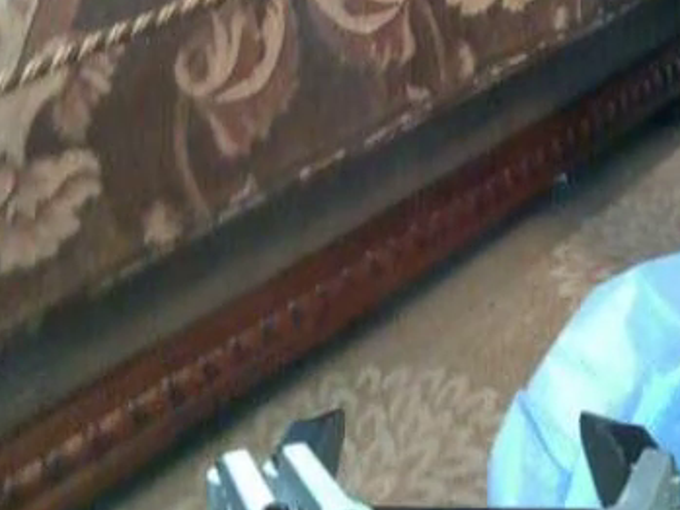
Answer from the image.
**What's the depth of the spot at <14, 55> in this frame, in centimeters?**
That's 58.4 cm.

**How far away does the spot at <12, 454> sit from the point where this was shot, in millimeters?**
It's about 688 mm away.

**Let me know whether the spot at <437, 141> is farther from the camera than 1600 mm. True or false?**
False.

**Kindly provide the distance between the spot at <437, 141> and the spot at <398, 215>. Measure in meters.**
My estimate is 0.098 m.

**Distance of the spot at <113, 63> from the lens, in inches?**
About 24.0 in.

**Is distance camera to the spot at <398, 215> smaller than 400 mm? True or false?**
False.

